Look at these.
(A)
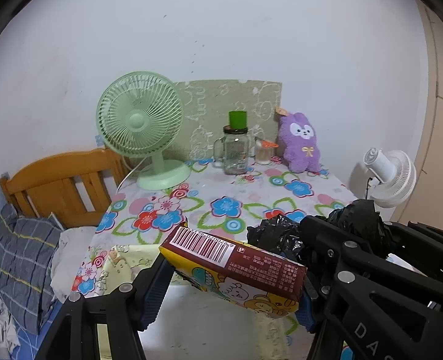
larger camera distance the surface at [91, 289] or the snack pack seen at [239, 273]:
surface at [91, 289]
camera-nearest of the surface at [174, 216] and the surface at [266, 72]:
surface at [174, 216]
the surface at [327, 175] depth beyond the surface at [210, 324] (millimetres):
370
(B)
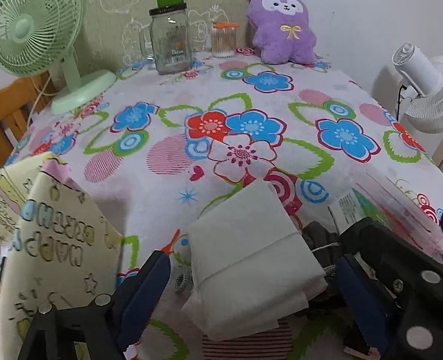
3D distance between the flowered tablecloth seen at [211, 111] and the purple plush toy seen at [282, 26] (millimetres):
262
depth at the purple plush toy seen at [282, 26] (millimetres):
366
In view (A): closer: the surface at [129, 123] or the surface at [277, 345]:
surface at [277, 345]
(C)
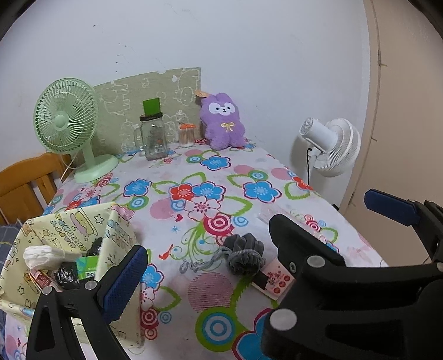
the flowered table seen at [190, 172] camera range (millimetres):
457
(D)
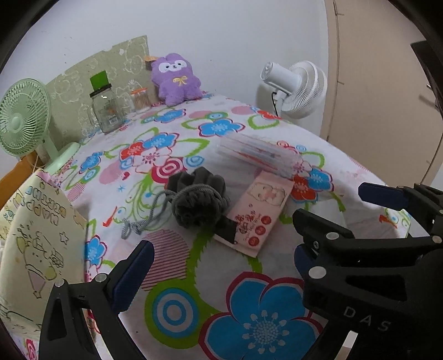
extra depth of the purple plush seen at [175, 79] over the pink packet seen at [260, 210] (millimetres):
265
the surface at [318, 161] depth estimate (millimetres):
198
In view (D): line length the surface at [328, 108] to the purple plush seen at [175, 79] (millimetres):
1036
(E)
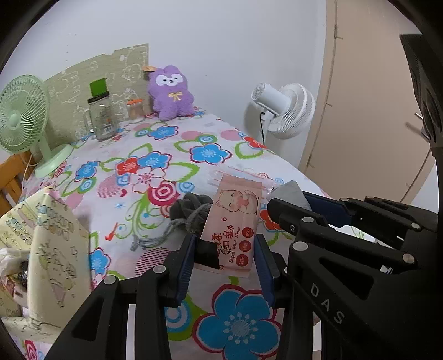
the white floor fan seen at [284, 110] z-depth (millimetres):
640
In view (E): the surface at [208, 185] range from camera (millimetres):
263
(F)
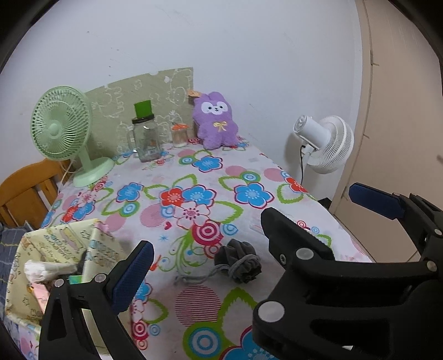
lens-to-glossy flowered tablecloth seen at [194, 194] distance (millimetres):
355
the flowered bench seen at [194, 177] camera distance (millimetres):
406
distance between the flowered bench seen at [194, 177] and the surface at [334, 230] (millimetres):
328
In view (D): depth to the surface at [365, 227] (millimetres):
124
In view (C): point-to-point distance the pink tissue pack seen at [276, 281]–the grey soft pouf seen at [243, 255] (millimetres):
56
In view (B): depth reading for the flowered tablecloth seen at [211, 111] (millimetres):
292
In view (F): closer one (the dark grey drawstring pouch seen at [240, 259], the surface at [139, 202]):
dark grey drawstring pouch seen at [240, 259]
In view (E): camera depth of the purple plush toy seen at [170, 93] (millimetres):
443
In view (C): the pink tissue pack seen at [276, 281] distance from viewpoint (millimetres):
193
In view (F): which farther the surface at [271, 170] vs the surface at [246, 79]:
surface at [246, 79]
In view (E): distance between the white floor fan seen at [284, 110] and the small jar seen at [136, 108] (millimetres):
588
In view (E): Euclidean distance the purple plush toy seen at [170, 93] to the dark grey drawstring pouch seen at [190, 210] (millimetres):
439
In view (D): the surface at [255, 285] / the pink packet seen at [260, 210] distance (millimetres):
63
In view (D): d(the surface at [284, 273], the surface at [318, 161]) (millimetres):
156
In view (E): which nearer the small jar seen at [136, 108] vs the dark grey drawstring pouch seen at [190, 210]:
dark grey drawstring pouch
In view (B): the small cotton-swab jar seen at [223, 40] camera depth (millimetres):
424
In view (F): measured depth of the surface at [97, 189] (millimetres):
389
